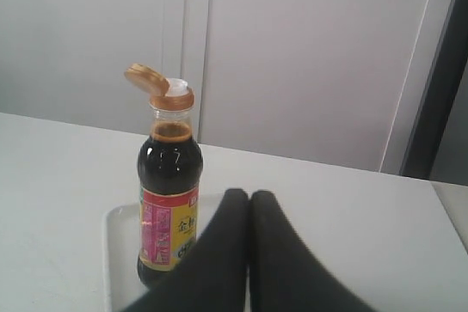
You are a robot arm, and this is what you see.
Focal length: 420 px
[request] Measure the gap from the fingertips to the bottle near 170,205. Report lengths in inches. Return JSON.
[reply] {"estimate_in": 12.0}
